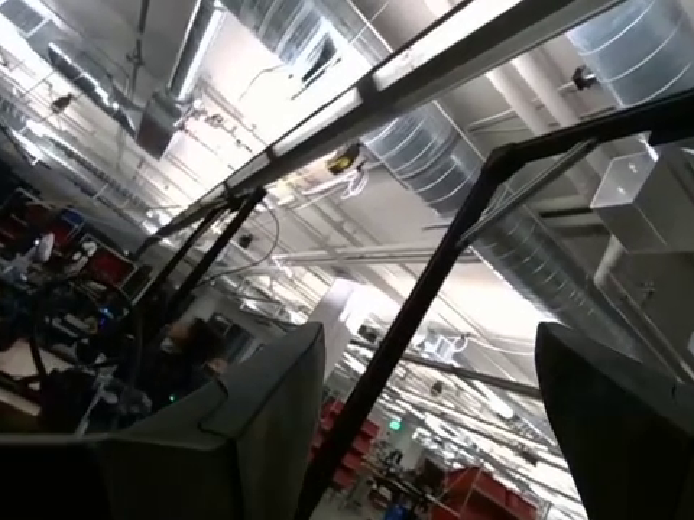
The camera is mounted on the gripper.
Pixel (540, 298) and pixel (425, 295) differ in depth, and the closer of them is pixel (425, 295).
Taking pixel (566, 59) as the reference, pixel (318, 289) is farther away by 3.73 meters.
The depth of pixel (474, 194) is 0.88 meters.
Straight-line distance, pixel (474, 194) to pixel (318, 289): 4.92 meters.
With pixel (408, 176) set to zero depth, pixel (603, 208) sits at -0.92 meters.
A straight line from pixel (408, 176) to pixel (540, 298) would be 1.22 meters long.
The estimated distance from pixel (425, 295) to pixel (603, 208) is 1.49 meters.
